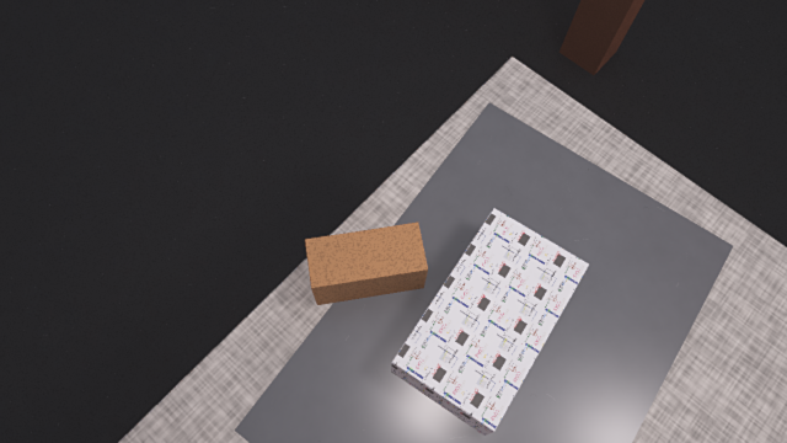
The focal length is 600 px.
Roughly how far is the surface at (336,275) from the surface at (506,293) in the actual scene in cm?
20.7cm
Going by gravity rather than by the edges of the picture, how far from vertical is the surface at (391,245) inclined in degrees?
90°
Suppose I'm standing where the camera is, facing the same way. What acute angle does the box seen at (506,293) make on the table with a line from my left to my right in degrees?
56°
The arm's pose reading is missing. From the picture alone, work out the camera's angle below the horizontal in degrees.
67°
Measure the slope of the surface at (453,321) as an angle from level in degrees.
0°
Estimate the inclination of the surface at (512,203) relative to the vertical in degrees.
90°
